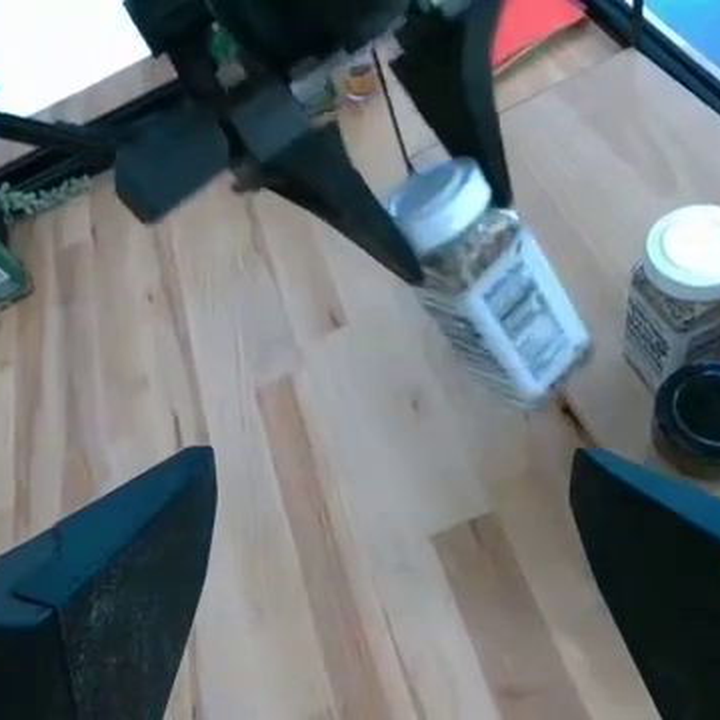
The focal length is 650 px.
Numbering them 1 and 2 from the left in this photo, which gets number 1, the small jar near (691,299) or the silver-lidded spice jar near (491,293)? the silver-lidded spice jar
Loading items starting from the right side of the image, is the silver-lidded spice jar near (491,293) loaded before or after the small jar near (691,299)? after
